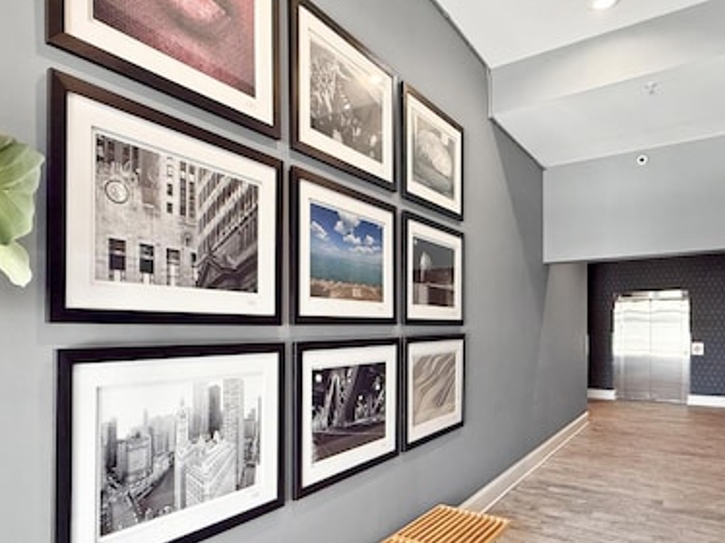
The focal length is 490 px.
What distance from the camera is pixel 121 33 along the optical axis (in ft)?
4.61

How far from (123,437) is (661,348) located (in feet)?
29.7

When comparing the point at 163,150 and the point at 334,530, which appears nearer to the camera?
the point at 163,150

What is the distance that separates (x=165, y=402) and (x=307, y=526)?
87 centimetres

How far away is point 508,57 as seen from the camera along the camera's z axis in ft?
12.4

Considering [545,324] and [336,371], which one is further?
[545,324]

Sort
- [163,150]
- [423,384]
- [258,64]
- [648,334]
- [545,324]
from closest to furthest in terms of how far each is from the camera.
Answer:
[163,150]
[258,64]
[423,384]
[545,324]
[648,334]

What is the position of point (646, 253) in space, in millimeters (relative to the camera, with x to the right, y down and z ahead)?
(2502, -121, 4493)

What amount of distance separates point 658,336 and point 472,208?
21.6ft

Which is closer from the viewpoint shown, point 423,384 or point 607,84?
point 423,384

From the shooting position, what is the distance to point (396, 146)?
2.67m

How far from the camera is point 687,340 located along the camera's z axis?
26.8ft

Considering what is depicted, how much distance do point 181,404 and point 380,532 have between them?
54.3 inches

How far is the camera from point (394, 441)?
2432 millimetres

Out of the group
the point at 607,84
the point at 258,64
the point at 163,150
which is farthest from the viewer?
the point at 607,84

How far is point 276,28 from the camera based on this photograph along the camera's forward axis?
1.94 metres

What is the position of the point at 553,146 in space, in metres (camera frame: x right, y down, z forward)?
(1.64, -1.04, 4.48)

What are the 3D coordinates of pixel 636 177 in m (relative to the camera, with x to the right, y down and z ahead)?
(2.41, -0.79, 4.57)

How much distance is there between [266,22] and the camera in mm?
1895

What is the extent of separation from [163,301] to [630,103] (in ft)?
11.9

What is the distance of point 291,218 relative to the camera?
76.0 inches

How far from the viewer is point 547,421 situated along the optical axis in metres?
4.81

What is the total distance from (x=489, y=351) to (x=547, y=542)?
4.31 feet
